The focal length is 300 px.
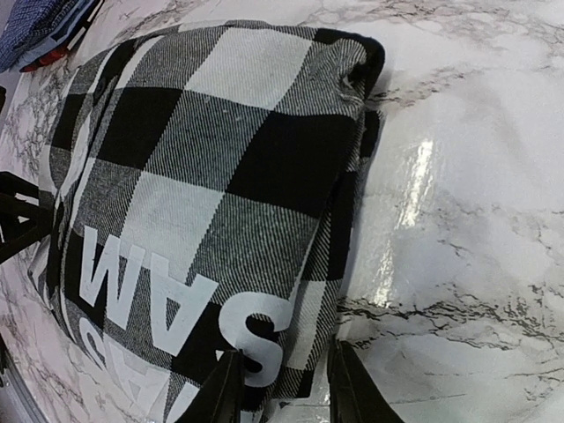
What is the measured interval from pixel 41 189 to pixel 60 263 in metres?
0.10

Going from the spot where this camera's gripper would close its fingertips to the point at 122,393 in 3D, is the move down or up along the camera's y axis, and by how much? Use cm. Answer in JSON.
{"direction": "down", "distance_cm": 8.6}

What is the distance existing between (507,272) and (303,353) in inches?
3.40

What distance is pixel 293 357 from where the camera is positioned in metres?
0.10

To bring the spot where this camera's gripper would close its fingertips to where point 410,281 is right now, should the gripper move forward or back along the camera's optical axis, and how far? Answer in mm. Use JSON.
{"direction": "forward", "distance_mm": 18}

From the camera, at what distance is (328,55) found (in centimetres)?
10.4

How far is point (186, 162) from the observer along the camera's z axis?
0.11 meters

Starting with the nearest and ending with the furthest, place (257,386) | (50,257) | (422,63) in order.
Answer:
(257,386) → (422,63) → (50,257)

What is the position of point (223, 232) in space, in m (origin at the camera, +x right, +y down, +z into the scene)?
(-0.017, 0.008, 0.100)

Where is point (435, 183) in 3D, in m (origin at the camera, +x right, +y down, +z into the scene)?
(0.066, -0.010, 0.112)

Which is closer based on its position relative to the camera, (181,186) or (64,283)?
(181,186)

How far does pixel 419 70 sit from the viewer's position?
0.12 m

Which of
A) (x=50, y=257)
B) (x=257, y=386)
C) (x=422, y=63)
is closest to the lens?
(x=257, y=386)

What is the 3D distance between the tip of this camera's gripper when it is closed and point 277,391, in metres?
0.02

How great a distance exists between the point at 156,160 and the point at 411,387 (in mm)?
141

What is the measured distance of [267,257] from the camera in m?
0.10

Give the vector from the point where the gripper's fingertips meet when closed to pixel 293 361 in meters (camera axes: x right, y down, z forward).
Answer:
(0.006, 0.004, 0.007)

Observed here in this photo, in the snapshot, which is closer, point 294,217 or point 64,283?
point 294,217

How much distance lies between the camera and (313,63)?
10.6cm

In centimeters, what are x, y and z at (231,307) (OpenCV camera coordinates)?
(-1.4, 3.2, 9.5)

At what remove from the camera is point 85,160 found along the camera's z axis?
0.436ft

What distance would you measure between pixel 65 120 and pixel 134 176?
0.349 ft

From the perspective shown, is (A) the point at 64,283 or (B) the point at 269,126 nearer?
(B) the point at 269,126

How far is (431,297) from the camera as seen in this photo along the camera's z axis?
0.11m

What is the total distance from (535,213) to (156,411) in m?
0.18

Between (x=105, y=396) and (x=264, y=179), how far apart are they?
228mm

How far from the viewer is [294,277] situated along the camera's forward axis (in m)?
0.10
